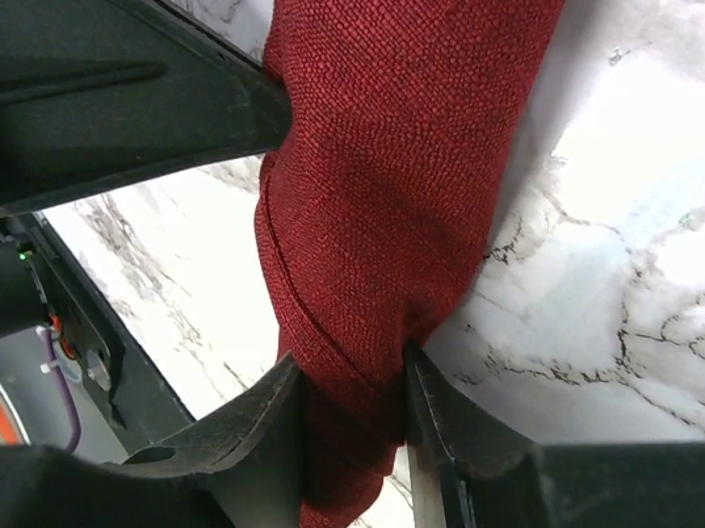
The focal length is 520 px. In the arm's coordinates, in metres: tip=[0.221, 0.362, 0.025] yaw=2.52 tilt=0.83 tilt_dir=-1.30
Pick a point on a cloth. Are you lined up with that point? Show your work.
Cloth: at (406, 68)
Going straight down, the gripper lands at: (385, 341)
Offset right in the picture ≈ 0.031 m
Offset up in the picture ≈ 0.077 m
Picture right, in the arm's axes = (cos(yaw), sin(yaw)) = (cos(2.52), sin(2.52)) = (-0.813, 0.582)
Picture up, in the arm's axes = (-sin(yaw), cos(yaw)) = (-0.582, -0.813)
Move = offset right · picture right + offset up · picture up = 0.031 · (-0.813, 0.582) + 0.077 · (-0.582, -0.813) = (-0.070, -0.045) m
Goal = tip + move = (0.221, 0.362) + (-0.070, -0.045) = (0.151, 0.317) m
Distance to move = √((-0.070)² + (-0.045)²) = 0.083 m
Lined up (within 0.02 m)? 0.083 ≥ 0.02, so no
